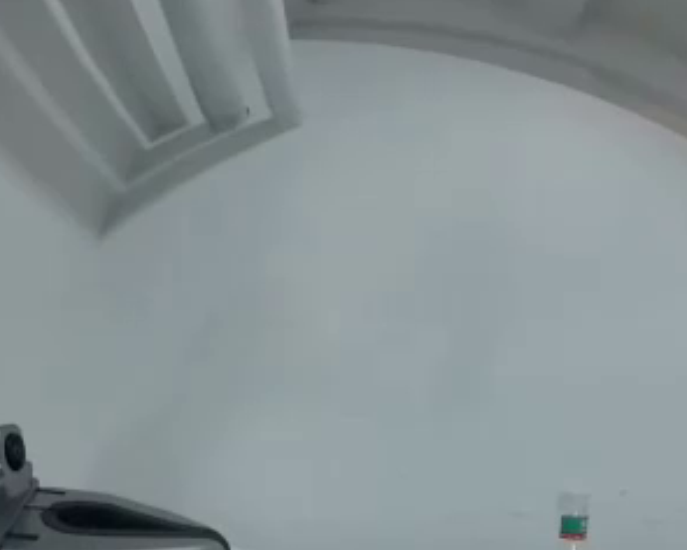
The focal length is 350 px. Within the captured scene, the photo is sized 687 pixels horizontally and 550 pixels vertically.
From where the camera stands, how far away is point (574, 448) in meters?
0.59

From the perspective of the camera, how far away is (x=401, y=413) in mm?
709

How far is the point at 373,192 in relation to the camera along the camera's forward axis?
0.96m

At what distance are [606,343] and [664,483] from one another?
402 millimetres

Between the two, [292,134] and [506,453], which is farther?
[292,134]

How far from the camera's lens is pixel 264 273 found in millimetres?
910

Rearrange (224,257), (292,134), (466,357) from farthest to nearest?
(292,134) > (224,257) > (466,357)

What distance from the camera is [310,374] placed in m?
0.79

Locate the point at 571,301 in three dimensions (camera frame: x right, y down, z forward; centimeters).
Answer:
(54.4, 3.6, 75.2)

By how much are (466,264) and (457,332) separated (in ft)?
0.57

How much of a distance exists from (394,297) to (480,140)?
0.55 meters

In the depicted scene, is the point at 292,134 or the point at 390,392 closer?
the point at 390,392

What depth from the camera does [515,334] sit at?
0.74m

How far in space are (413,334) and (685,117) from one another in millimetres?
1793

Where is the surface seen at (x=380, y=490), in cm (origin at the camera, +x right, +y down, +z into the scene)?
(4.9, 43.3, 64.6)

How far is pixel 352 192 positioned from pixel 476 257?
0.36 meters

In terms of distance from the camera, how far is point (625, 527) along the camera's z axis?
0.47m

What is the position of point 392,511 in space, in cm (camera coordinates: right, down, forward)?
(6.8, 47.4, 62.2)

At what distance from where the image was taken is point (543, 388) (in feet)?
2.21

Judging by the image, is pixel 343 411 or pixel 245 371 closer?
pixel 343 411

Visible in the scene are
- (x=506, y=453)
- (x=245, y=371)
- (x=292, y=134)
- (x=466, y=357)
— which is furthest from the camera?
(x=292, y=134)

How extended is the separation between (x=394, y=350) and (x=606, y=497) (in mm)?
611

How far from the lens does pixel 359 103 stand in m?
1.12
